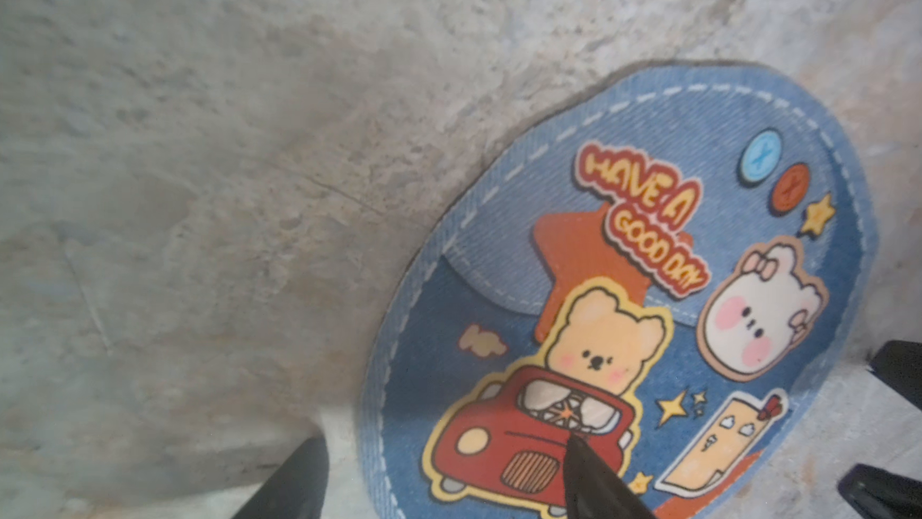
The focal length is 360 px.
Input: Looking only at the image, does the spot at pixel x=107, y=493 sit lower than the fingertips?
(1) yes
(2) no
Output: (1)
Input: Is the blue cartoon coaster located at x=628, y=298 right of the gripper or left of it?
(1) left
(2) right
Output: (2)
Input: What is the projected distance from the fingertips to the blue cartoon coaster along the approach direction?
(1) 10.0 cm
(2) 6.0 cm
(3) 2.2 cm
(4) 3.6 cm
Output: (3)
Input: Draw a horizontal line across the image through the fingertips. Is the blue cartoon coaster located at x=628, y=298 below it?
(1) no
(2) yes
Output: (1)
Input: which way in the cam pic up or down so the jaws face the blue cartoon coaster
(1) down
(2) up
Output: (2)
